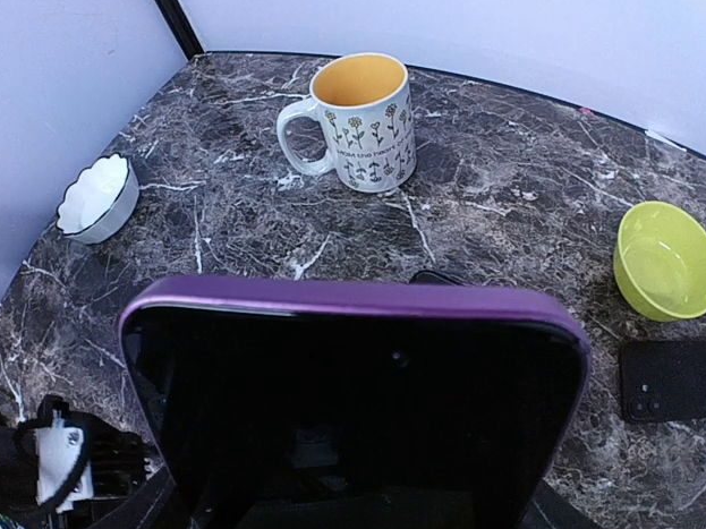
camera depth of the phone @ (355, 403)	2.2 inches.
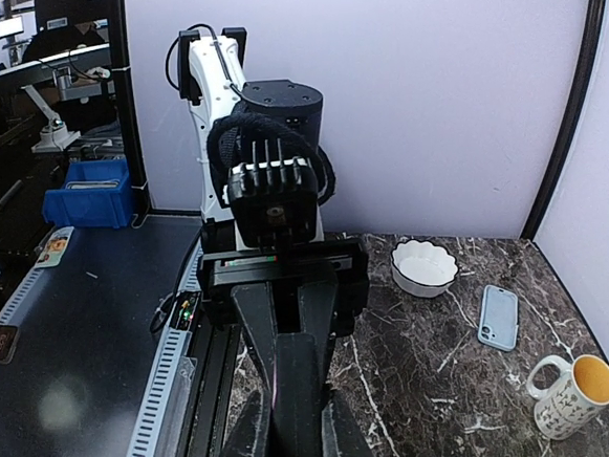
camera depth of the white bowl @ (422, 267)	27.8 inches.
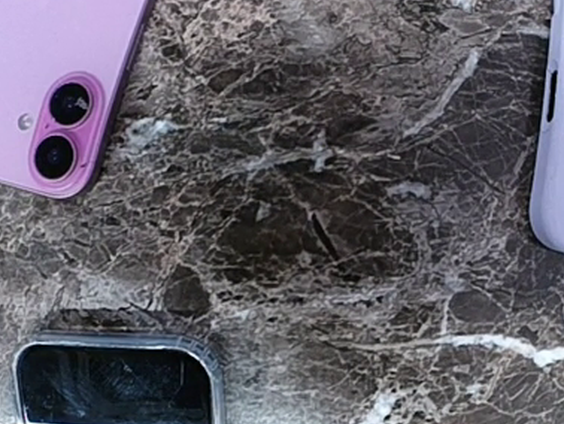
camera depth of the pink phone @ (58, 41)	6.2 inches.
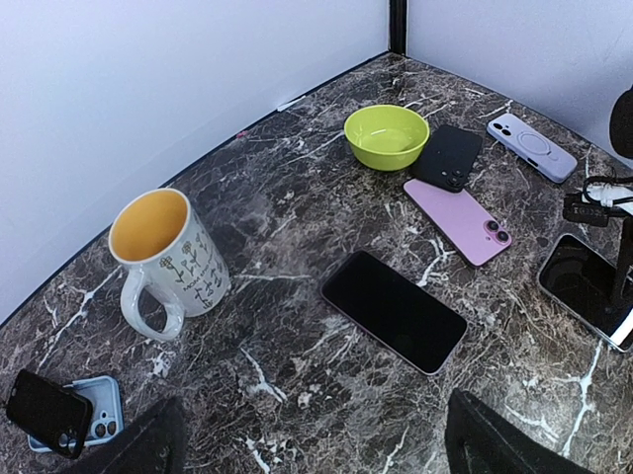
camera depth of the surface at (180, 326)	12.5 inches.
